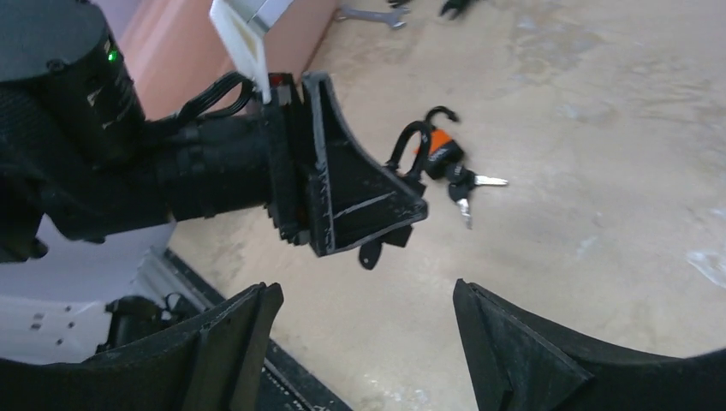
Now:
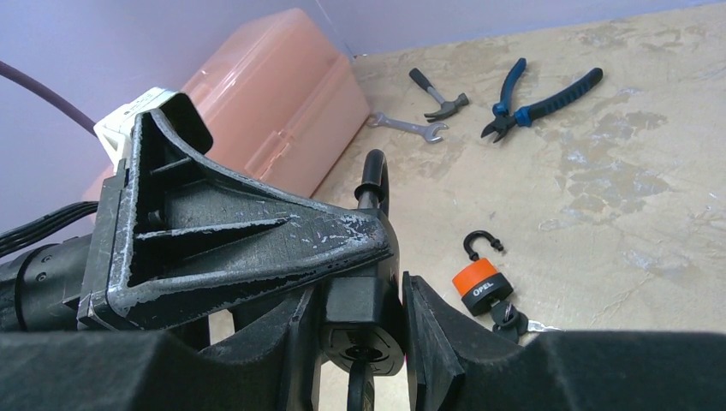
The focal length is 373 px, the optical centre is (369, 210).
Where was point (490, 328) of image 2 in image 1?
[447, 187]
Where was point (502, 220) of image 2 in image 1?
[458, 93]
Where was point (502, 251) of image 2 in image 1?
[457, 121]
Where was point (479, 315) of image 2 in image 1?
[437, 178]
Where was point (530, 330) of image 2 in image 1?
[478, 184]
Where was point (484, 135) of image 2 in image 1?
[443, 13]
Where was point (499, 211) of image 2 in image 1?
[455, 85]
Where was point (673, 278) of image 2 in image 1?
[595, 123]
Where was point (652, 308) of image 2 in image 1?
[576, 150]
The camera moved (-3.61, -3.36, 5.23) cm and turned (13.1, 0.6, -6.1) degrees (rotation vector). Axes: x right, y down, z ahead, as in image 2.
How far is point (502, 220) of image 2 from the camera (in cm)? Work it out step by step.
In image 1: (458, 93)
Lens distortion: small
Without the rotation = (458, 93) rotated by (-13.1, -0.6, 6.1) degrees = (457, 191)
Parallax in x = 457 - 502 = -45 px
Pixels from centre = 457 - 369 = 88 px
Depth = (focal length * move right - pixels from centre * move ahead) / parallax = (373 * (-3.61) - 88 * 5.23) / (-45) = (-1346.53 - 460.24) / (-45) = -1806.77 / (-45) = 40.2 cm
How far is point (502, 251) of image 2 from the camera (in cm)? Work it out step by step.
In image 1: (457, 121)
Lens distortion: small
Without the rotation = (457, 121) rotated by (-13.1, -0.6, 6.1) degrees = (455, 217)
Parallax in x = 455 - 502 = -47 px
Pixels from centre = 455 - 369 = 86 px
Depth = (focal length * move right - pixels from centre * move ahead) / parallax = (373 * (-3.61) - 86 * 5.23) / (-47) = (-1346.53 - 449.78) / (-47) = -1796.31 / (-47) = 38.2 cm
